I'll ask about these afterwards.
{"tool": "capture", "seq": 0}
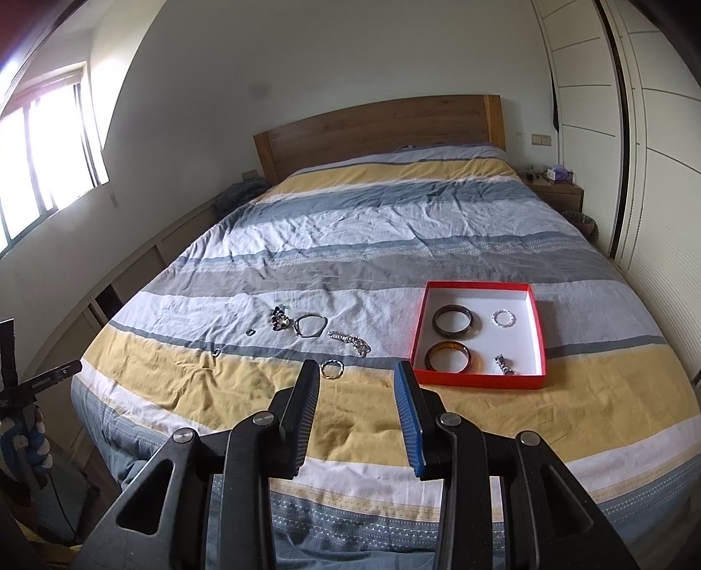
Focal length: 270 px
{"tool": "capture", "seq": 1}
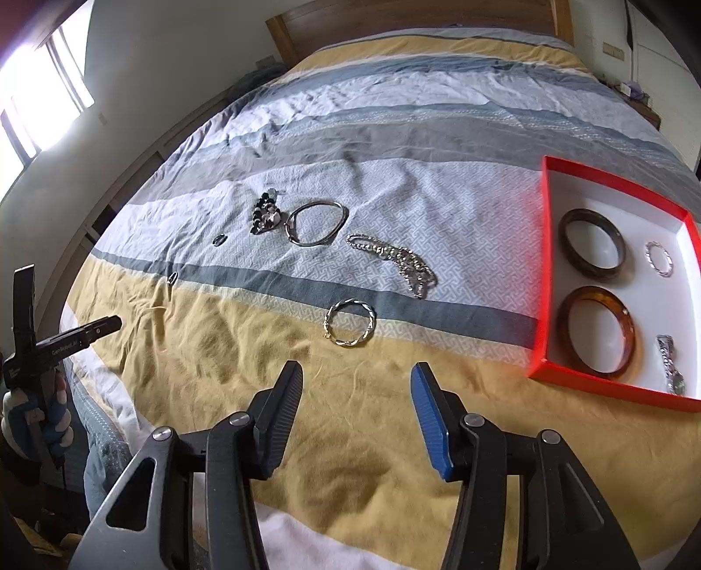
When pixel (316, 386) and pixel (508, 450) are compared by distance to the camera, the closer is pixel (508, 450).
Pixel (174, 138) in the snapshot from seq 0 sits 1.41 m from the camera.
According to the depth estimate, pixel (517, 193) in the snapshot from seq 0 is 0.96 m from the camera.
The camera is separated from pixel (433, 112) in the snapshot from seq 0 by 1.46 m.
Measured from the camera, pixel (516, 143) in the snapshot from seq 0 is 1.47 m away.
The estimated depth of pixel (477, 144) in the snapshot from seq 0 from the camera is 1.42 m.
